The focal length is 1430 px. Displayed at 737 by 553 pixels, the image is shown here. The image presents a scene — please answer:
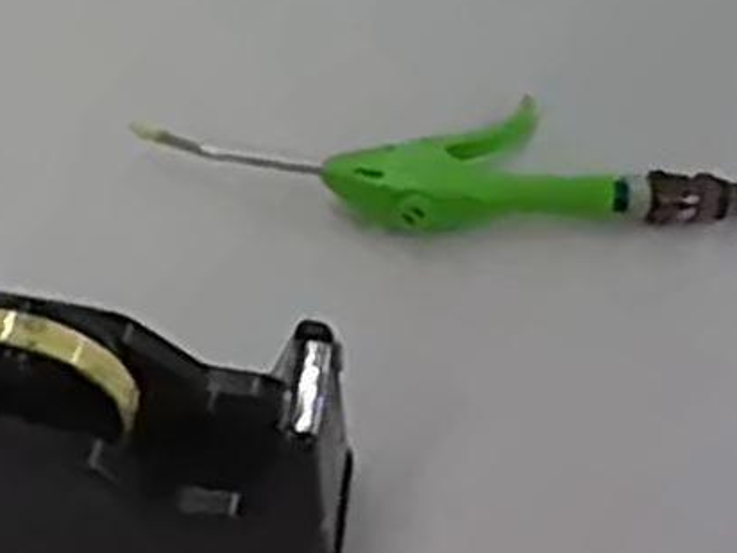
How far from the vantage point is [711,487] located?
0.565 m

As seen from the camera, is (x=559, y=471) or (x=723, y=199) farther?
(x=723, y=199)

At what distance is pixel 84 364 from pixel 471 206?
0.701 ft

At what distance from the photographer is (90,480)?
1.598ft

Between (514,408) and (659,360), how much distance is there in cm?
6.4

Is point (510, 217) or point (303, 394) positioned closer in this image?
point (303, 394)

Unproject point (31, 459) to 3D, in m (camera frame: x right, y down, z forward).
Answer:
(-0.116, 0.063, 0.484)

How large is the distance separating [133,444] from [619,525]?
20.8cm

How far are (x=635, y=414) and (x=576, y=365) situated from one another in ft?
0.100

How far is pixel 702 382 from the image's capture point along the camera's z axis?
0.539 m

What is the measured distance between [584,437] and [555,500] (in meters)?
0.035

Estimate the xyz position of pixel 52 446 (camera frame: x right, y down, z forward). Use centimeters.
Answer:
(-10.9, 5.9, 48.6)

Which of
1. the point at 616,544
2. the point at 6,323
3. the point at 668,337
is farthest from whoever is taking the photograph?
the point at 616,544

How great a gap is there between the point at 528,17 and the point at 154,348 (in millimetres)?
442

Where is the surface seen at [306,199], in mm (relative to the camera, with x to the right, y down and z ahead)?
(-28, -34, 639)

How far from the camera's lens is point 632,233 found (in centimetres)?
63.2

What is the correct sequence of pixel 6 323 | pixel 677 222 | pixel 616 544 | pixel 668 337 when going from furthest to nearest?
pixel 677 222 > pixel 616 544 > pixel 668 337 > pixel 6 323

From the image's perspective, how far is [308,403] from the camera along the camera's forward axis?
0.482m

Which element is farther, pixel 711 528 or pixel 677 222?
pixel 677 222

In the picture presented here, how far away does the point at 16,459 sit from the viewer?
1.594 ft

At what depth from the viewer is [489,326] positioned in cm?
55.4

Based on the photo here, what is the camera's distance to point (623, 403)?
1.817 ft

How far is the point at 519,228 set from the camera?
63.2 cm
